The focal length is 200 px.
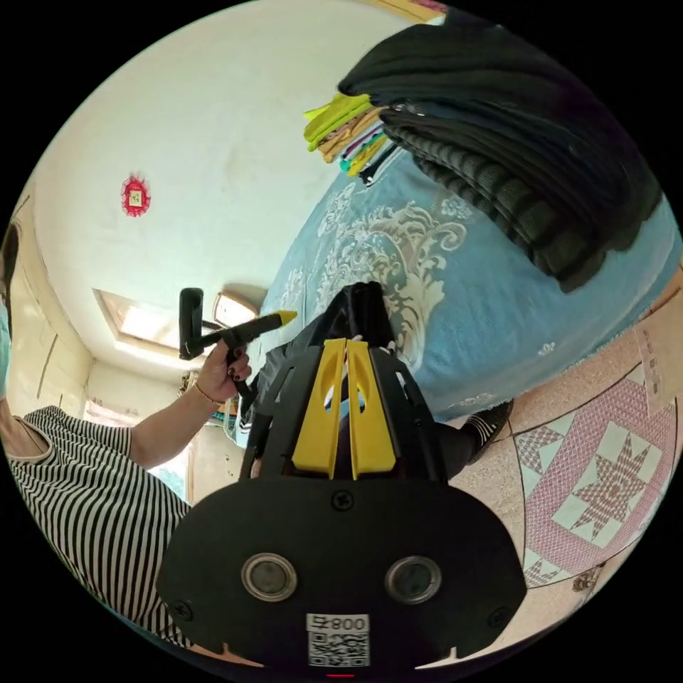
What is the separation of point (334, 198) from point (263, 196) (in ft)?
1.810

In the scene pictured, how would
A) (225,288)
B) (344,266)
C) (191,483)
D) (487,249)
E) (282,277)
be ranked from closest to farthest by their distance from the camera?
(487,249)
(344,266)
(282,277)
(225,288)
(191,483)

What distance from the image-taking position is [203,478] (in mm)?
2988

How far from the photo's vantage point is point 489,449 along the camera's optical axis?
26.31 inches

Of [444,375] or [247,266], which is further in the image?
[247,266]

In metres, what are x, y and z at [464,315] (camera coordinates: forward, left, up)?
(0.238, -0.161, 0.042)

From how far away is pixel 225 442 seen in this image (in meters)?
3.619

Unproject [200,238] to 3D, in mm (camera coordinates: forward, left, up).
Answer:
(1191, 1127, 845)

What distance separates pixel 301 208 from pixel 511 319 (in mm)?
1409

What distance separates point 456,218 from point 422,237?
7.4cm

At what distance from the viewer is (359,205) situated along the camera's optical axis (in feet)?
1.987

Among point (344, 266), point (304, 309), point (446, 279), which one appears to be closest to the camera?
point (446, 279)

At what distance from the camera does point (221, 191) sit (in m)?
0.933

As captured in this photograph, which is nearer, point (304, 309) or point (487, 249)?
point (487, 249)

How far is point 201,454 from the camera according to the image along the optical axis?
3196 mm

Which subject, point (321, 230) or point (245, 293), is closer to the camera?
point (321, 230)

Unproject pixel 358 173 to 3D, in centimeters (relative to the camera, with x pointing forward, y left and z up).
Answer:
(55.9, -5.2, 62.0)

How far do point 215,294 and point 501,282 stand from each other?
2173 millimetres

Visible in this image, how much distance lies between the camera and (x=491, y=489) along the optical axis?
592mm

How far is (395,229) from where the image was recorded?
0.406 meters

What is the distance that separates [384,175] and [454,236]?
457 millimetres

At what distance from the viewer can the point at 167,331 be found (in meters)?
2.241

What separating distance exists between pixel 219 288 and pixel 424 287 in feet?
6.434
